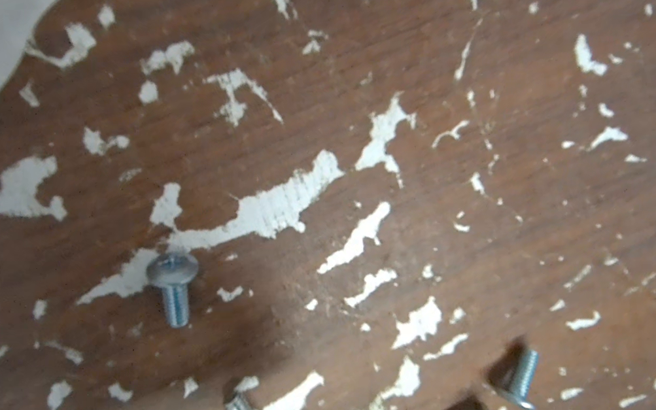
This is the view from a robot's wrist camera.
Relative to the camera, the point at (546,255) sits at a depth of 0.14 m.
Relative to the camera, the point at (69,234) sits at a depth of 0.09 m.
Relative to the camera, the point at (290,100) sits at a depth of 0.10 m.
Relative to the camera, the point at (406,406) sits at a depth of 0.13 m.
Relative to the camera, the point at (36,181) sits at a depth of 0.09 m.
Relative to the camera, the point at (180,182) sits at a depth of 0.10 m.
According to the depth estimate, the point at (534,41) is 0.12 m from the camera.
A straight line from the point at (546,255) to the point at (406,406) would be 0.06 m long.
